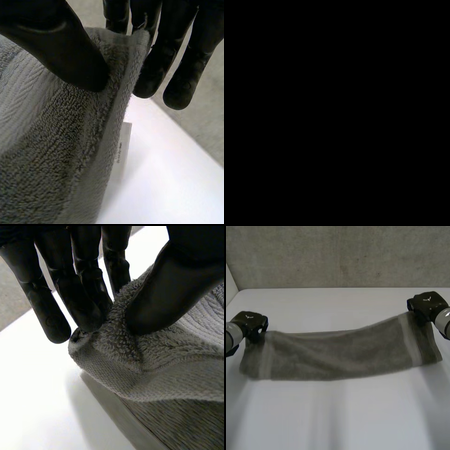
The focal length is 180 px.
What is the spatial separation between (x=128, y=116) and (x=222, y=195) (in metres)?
0.29

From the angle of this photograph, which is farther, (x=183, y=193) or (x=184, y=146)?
(x=184, y=146)

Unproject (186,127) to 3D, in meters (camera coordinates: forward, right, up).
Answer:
(0.535, 0.220, -0.048)

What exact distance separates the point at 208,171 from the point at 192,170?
0.07 m

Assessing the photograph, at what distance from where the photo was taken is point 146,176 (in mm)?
342

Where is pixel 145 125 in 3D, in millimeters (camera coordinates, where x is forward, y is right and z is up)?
(446, 83, -32)

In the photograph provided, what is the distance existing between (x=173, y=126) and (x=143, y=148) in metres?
0.16

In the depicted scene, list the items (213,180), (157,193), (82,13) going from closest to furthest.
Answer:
(157,193) → (213,180) → (82,13)

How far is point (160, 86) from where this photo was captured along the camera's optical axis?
1.800ft

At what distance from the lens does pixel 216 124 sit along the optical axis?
49.0 centimetres

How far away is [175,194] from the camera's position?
34.6 cm

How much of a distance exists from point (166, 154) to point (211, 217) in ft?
0.48

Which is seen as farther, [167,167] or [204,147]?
[204,147]

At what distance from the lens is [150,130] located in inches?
17.52

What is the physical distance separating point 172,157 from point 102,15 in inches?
19.43

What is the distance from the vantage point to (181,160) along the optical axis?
0.43m

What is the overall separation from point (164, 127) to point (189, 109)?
0.10m

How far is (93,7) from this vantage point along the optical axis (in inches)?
24.34

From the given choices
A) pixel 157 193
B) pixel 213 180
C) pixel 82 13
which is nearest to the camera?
pixel 157 193

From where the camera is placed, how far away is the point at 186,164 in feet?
1.40

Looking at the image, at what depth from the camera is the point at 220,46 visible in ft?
1.48

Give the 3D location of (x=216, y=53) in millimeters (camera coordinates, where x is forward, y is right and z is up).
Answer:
(458, 269, 150)

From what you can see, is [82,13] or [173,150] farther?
[82,13]
